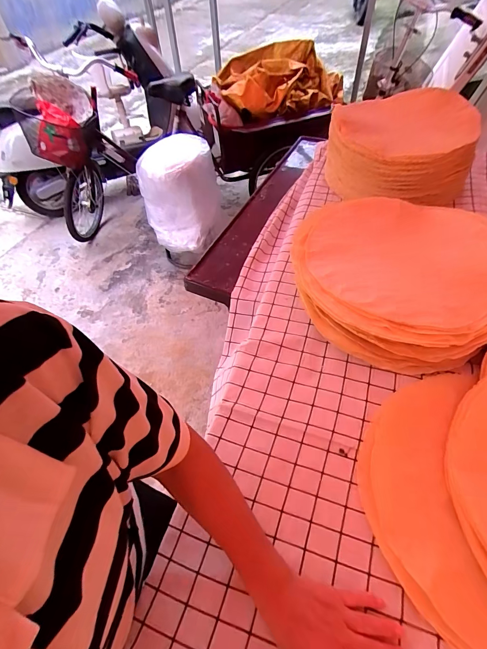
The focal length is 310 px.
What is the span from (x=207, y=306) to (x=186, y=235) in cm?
39.0

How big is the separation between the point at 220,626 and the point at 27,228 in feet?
8.76

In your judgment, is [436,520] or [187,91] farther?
[187,91]

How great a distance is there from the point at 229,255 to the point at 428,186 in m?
0.51

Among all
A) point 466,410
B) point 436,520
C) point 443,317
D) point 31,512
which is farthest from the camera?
point 443,317

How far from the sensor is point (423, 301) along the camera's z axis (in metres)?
0.54

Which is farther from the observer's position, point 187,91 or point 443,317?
point 187,91

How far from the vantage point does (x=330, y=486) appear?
47.0cm

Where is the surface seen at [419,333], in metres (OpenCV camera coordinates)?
(0.282, 0.015, 0.504)

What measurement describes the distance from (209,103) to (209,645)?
79.02 inches

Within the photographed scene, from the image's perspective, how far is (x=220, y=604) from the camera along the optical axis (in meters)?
0.40

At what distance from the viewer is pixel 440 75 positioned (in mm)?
1674

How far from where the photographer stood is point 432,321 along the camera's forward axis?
51.7 centimetres

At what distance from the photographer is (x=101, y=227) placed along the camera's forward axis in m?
2.22

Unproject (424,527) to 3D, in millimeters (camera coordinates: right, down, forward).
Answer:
(243, 273, 423)

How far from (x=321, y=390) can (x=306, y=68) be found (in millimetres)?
1894

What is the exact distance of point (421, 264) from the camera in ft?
1.95

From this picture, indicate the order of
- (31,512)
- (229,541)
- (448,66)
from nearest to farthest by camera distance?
(31,512) → (229,541) → (448,66)

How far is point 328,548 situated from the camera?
426mm

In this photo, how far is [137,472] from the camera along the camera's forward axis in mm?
310

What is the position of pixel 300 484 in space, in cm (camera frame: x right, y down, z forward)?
(8.6, 24.1, 47.4)

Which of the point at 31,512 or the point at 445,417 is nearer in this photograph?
the point at 31,512

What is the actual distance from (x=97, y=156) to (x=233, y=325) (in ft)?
6.05
